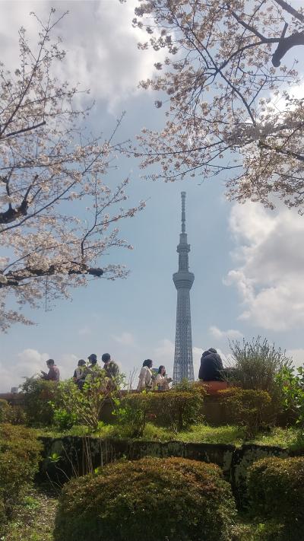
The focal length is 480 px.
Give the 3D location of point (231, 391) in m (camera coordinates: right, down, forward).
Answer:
(1.24, 1.89, 7.46)

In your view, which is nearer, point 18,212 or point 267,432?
point 267,432

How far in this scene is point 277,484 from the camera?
4055 millimetres

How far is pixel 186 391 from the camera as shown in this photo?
8.25 metres

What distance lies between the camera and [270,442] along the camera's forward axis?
624 cm

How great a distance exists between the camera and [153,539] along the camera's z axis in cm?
365

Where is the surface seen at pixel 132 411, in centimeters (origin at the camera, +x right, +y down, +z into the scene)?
(-31, 224, 762)

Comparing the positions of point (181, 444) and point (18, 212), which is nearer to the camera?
point (181, 444)

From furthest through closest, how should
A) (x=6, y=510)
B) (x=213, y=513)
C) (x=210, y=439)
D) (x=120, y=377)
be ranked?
1. (x=120, y=377)
2. (x=210, y=439)
3. (x=6, y=510)
4. (x=213, y=513)

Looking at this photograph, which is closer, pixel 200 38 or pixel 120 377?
pixel 200 38

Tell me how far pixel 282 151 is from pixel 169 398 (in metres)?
4.27

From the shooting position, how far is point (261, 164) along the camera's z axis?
7.71 m

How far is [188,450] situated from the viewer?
20.3 ft

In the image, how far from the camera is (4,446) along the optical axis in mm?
6055

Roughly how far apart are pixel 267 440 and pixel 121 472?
111 inches

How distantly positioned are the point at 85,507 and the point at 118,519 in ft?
1.35

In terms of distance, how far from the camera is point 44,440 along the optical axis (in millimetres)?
7738

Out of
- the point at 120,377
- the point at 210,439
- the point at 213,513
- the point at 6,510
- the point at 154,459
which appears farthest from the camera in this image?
the point at 120,377

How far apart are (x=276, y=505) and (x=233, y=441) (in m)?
2.41

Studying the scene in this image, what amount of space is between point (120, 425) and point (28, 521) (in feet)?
7.54

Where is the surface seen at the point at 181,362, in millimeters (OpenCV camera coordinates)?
(3695, 11613, 60281)

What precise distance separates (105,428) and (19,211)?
435cm

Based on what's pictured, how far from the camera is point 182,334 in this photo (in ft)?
208
